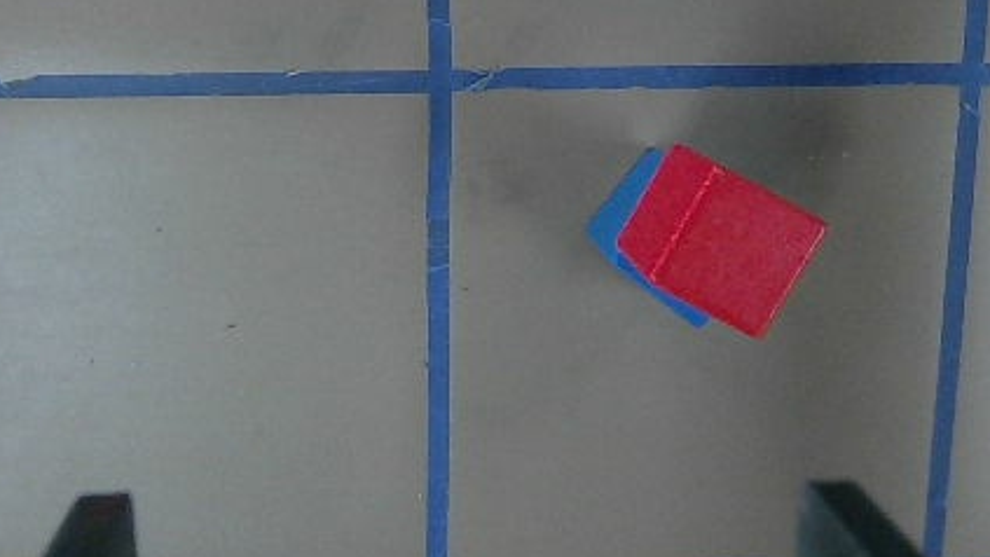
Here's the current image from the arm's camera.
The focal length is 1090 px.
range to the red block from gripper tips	0.262 metres
